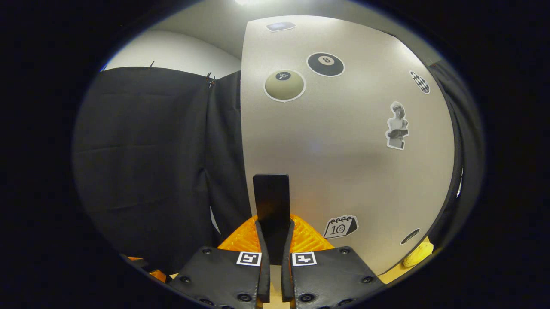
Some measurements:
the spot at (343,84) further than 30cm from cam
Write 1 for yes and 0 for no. 0
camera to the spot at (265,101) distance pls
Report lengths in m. 0.128m
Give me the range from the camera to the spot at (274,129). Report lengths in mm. 129mm
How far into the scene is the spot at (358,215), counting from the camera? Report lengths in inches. 4.9in
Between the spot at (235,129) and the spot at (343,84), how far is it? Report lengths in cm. 65.1cm
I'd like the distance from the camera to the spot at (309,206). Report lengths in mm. 131mm
